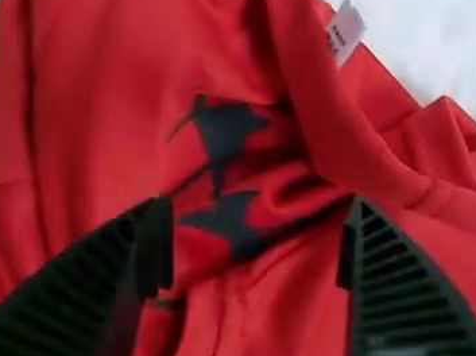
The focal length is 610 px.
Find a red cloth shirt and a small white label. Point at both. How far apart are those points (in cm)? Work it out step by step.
Red cloth shirt: at (180, 74), depth ~ 22.1 cm
Small white label: at (347, 27), depth ~ 21.7 cm
Offset in the image plane ~ 6.2 cm
Depth offset = 22.1 - 21.7 = 0.4 cm
Total distance = sqrt(offset in the image plane**2 + depth offset**2) = sqrt(6.2**2 + 0.4**2) = 6.2 cm
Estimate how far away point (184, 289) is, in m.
0.236
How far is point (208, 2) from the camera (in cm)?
22.5
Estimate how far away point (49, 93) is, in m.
0.229
